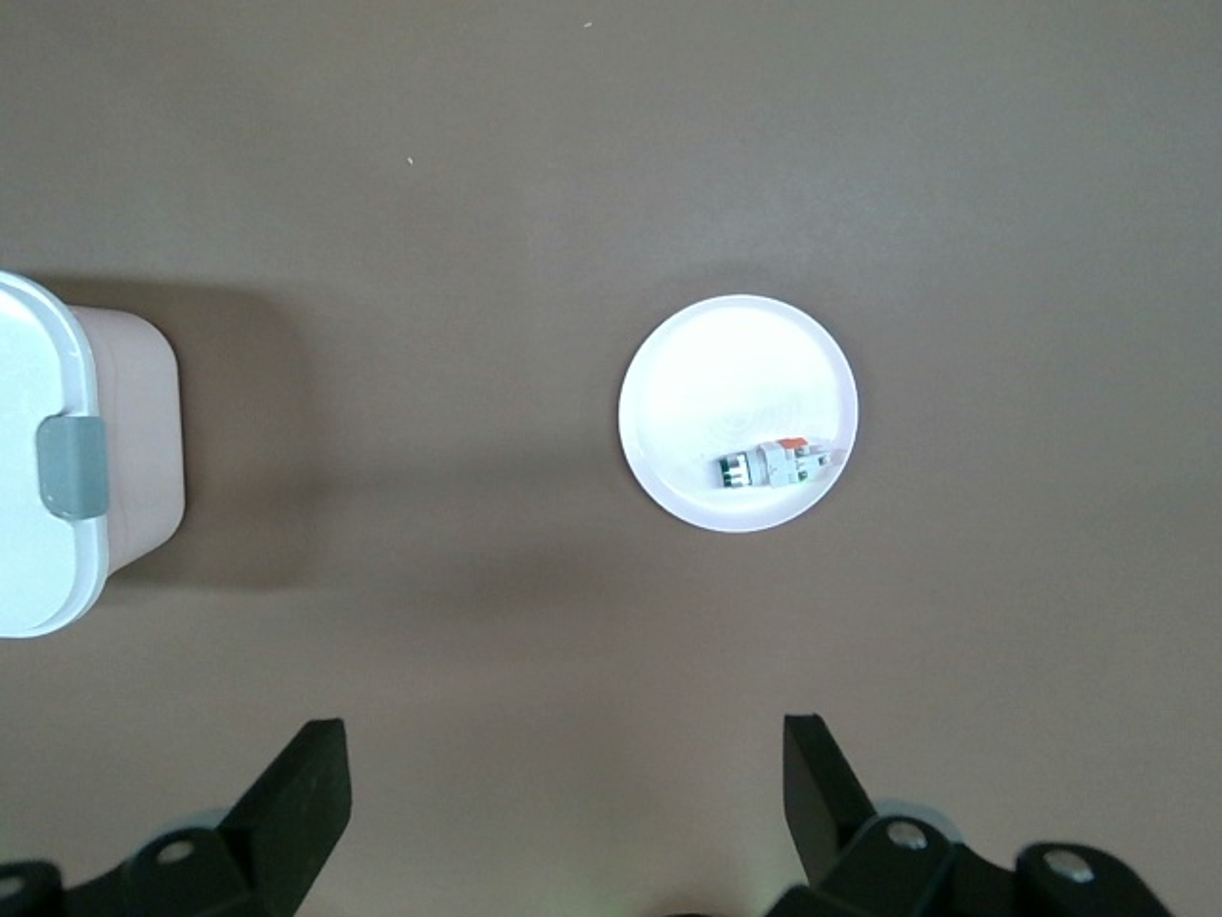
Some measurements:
Query: Give your best guess for how wide the white plate is. Tell me briefly.
Result: Measured across, the white plate comes to 0.185 m.
Query: How far away does the white plate sit from the point where this was shot? Tell me briefly.
Result: The distance from the camera to the white plate is 0.581 m.
